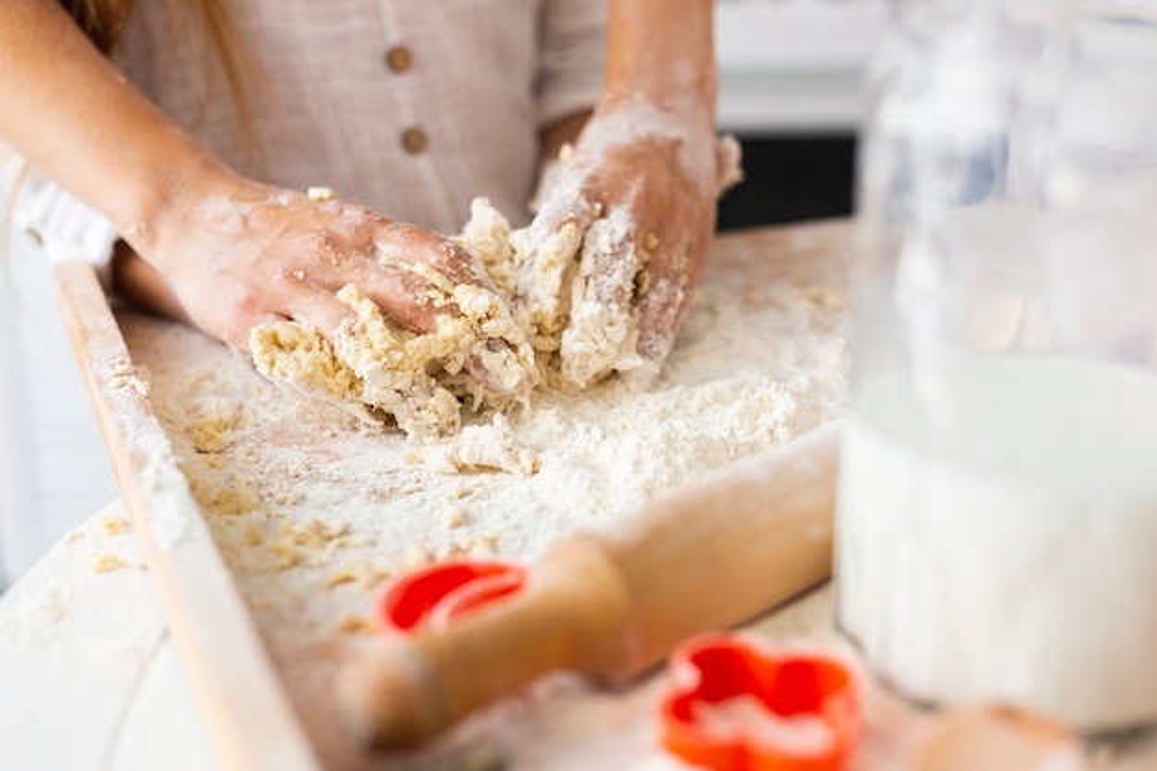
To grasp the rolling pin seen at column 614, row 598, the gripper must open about 6.0 cm.
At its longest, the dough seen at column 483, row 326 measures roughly 26.6 cm.
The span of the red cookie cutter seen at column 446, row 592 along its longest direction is 6.3 cm.
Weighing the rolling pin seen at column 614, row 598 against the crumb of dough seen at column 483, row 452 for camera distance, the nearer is the rolling pin.
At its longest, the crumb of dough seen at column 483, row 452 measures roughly 5.6 cm.
